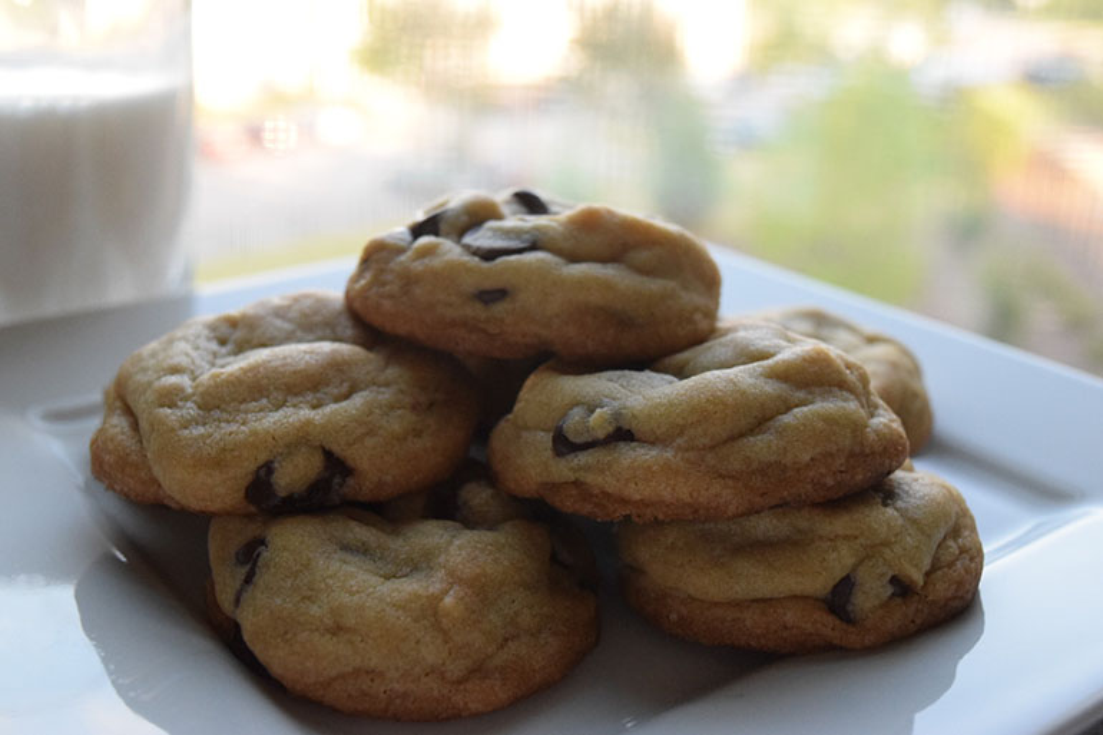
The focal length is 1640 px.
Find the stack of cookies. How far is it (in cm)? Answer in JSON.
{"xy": [556, 434], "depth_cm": 26.6}
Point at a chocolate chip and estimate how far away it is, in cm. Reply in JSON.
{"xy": [304, 496], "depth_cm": 26.8}
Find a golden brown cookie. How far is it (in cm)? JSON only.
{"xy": [701, 431], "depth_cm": 25.9}
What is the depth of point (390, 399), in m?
0.281
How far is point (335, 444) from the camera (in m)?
0.271
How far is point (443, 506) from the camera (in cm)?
28.0
